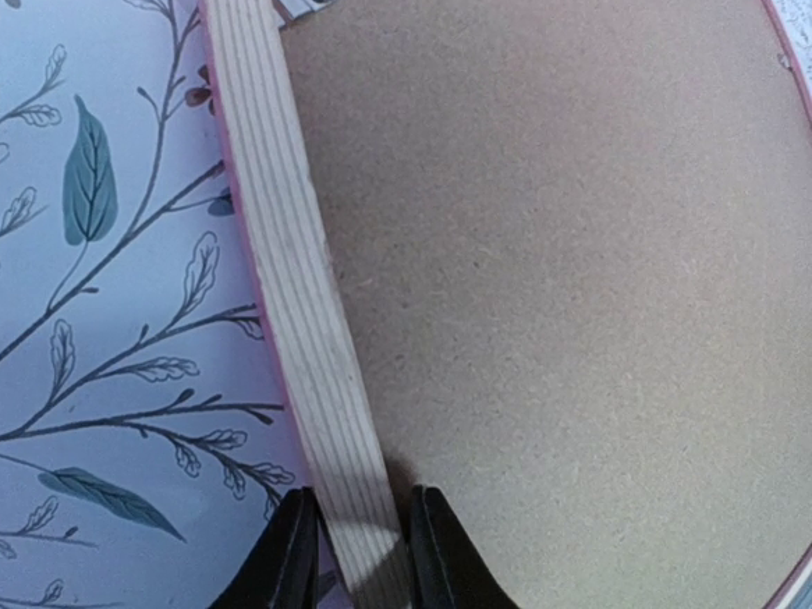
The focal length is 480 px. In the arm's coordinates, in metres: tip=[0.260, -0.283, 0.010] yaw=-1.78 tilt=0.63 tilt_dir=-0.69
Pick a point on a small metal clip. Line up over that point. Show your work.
Small metal clip: pixel (293, 3)
Where the gripper would land: (363, 508)
Error right in the picture: about -0.016 m
Error up in the picture: about 0.118 m
Picture right, in the arm's axes = (cos(yaw), sin(yaw)) = (cos(-1.78), sin(-1.78)) = (-0.208, -0.978)
Picture up, in the arm's axes = (-sin(yaw), cos(yaw)) = (0.978, -0.208)
Move = error right * picture right + error up * picture up = -0.016 * (-0.208, -0.978) + 0.118 * (0.978, -0.208) = (0.119, -0.009) m
New position = tip + move = (0.260, -0.283) + (0.119, -0.009) = (0.379, -0.292) m
Distance to move = sqrt(0.119^2 + (-0.009)^2) = 0.119 m
Lined up before moving (within 0.02 m)? 0.119 >= 0.02, so no
